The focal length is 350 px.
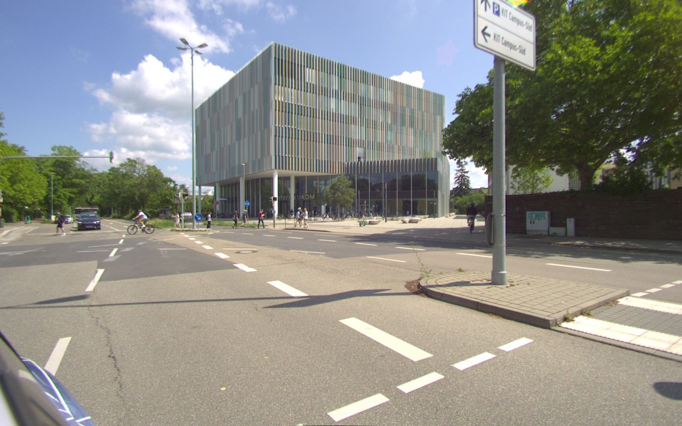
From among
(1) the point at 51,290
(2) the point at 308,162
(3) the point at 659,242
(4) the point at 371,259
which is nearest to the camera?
(1) the point at 51,290

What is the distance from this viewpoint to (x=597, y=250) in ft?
48.5

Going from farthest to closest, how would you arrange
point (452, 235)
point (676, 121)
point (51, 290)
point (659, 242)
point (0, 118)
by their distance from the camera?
1. point (0, 118)
2. point (452, 235)
3. point (659, 242)
4. point (676, 121)
5. point (51, 290)

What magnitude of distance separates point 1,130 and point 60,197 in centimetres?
4679

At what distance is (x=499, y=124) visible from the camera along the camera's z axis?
19.7 feet

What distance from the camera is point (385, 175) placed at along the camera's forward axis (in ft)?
207

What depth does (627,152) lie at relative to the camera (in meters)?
23.0

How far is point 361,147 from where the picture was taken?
68.2m

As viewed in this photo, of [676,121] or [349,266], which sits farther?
[676,121]

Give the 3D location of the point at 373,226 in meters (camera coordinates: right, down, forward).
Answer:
(3.73, 1.42, 35.49)

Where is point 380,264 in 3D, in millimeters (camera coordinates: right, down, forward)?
(1162, 1343, 9268)

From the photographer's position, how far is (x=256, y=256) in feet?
38.0

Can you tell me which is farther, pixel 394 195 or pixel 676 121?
pixel 394 195

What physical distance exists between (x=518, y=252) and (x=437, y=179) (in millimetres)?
49259

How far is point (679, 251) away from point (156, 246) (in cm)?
2153

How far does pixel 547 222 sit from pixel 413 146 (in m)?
59.2

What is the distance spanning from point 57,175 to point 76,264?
84.7 m

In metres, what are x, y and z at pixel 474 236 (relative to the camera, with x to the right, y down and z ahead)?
(8.51, 1.47, 21.74)

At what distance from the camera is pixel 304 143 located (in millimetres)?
60510

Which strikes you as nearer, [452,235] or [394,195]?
[452,235]

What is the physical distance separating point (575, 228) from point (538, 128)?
7.33 metres

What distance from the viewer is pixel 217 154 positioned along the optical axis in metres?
78.1

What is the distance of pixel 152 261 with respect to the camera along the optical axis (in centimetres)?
1120
